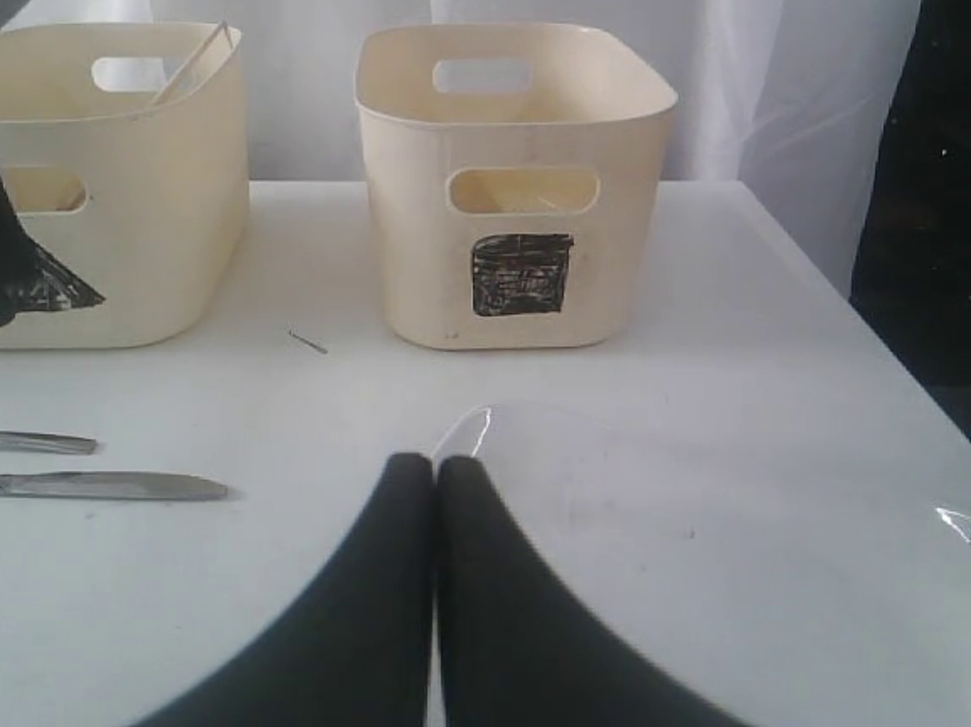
* **the circle bin at 512,197 z-depth:** 51 cm
* **left/right shift for the circle bin at 512,197:** 6 cm right
